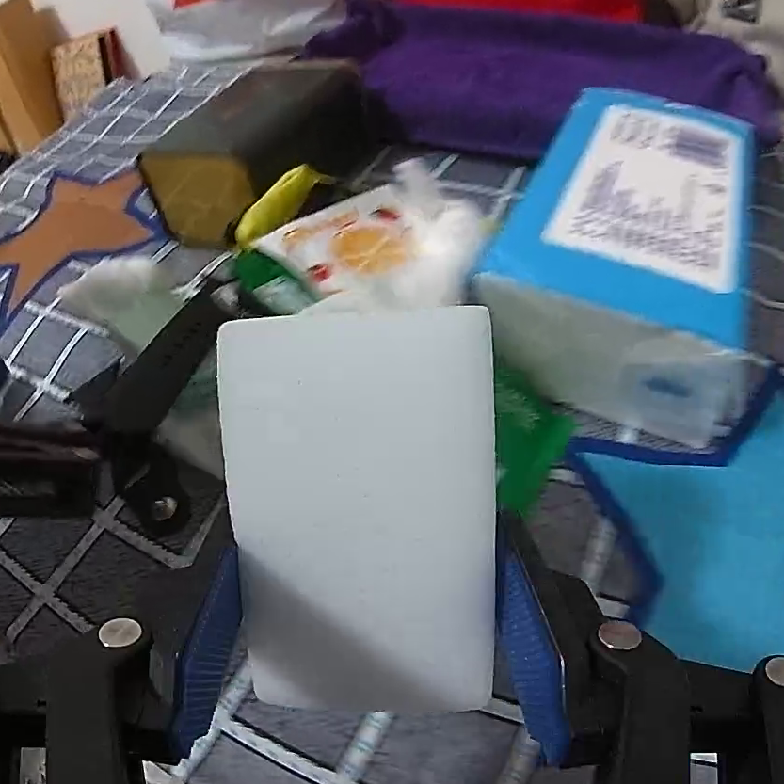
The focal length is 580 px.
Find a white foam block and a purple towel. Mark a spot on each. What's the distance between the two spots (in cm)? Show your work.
White foam block: at (356, 424), depth ≈ 10.3 cm
Purple towel: at (481, 80), depth ≈ 38.8 cm
Offset across the image ≈ 24.4 cm
Depth offset = 38.8 − 10.3 = 28.5 cm
Total distance = √(offset across the image² + depth offset²) = √(24.4² + 28.5²) = 37.5 cm
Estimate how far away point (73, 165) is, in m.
0.424
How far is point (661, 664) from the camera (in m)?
0.066
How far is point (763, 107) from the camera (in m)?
0.278
